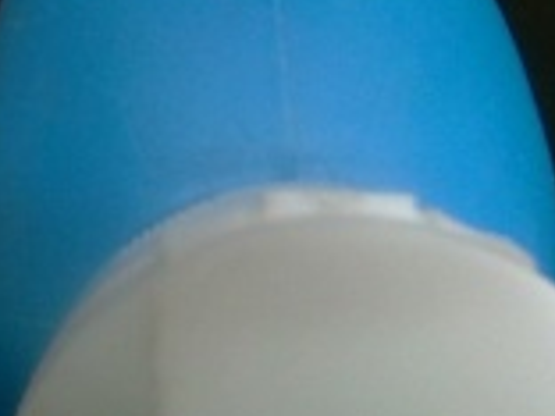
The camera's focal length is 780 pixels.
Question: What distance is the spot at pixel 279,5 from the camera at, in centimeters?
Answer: It's about 7.8 centimeters away.

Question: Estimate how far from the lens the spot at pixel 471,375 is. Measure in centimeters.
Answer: Close to 6.2 centimeters.

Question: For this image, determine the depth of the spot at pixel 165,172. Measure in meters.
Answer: Around 0.072 meters.

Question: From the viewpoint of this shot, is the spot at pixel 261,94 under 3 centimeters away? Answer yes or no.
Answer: no

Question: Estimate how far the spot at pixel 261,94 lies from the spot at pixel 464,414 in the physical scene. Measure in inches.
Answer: approx 1.3 inches

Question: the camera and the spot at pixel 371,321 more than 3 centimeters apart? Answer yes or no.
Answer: yes

